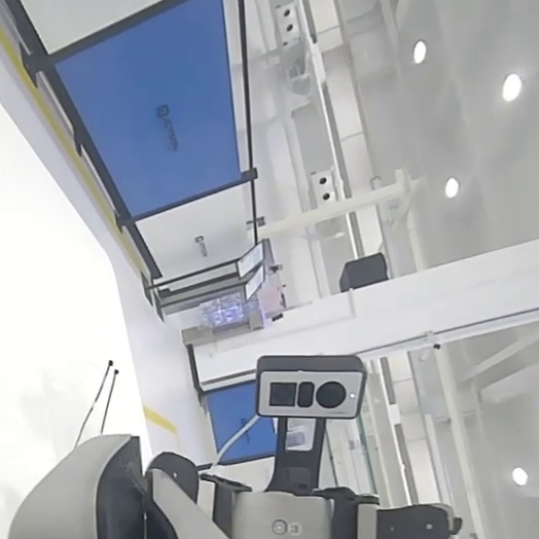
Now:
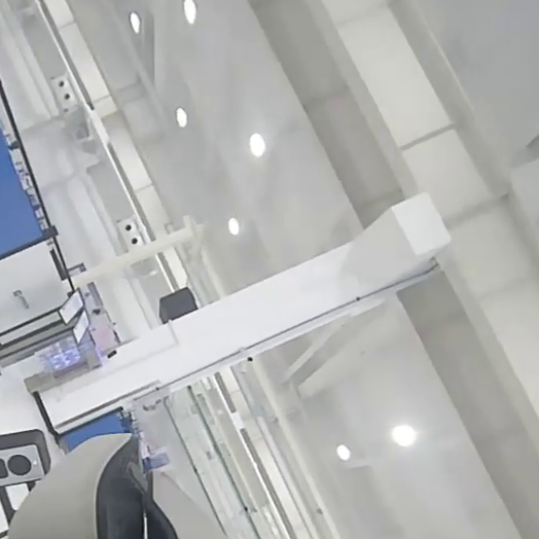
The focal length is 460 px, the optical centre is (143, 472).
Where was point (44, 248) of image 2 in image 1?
[240, 192]
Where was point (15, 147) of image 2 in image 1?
[239, 75]
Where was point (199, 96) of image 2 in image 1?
[448, 25]
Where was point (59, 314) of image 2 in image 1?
[236, 266]
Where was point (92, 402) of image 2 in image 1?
[243, 365]
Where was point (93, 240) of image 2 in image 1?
[280, 192]
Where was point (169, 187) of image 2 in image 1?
[385, 136]
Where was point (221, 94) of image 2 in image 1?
[481, 27]
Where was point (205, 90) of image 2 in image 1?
[458, 17]
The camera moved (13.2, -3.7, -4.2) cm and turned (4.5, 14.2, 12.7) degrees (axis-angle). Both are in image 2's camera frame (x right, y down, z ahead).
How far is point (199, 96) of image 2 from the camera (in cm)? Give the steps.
In image 1: (448, 25)
Lens distortion: too large to triangulate
Estimated depth: about 406.4 cm
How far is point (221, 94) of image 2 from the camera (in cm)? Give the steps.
In image 1: (481, 27)
Lens distortion: too large to triangulate
Estimated depth: about 386.8 cm
